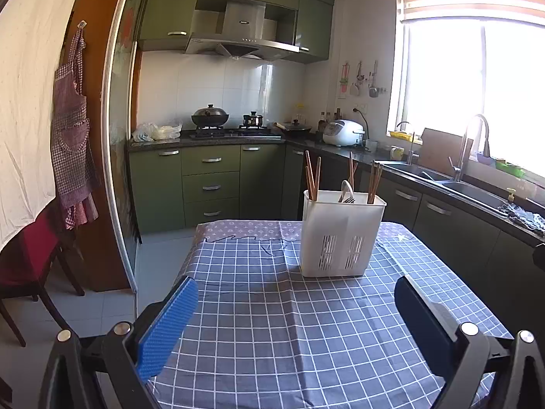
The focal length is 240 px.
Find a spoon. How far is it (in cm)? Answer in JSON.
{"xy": [346, 191], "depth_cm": 43.5}
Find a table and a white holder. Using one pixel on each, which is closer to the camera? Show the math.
Table: at (259, 346), depth ≈ 29.4 cm
White holder: at (342, 233), depth ≈ 41.7 cm
Depths: 29.4 < 41.7
Closer to the camera: table
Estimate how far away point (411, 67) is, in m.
1.50
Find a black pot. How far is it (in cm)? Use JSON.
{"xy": [210, 115], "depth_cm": 171.0}
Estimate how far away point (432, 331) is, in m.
0.07
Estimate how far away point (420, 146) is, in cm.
145.3
